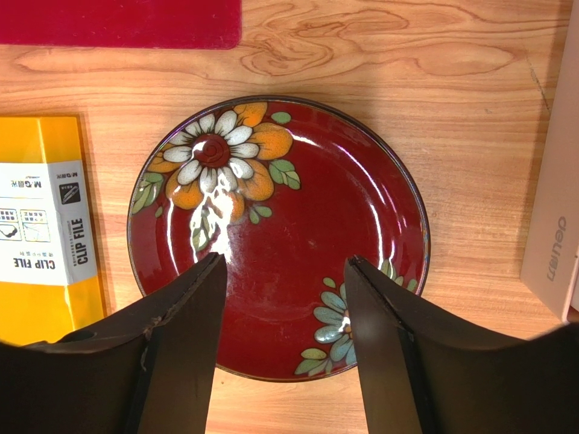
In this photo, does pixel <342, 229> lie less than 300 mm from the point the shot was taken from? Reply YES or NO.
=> YES.
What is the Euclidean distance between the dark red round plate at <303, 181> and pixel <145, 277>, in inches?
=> 4.1 in.
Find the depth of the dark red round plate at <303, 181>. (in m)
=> 0.199 m.
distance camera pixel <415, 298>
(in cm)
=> 9.7 cm.
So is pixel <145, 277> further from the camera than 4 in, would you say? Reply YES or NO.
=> YES.
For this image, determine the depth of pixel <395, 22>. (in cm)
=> 18.4 cm.
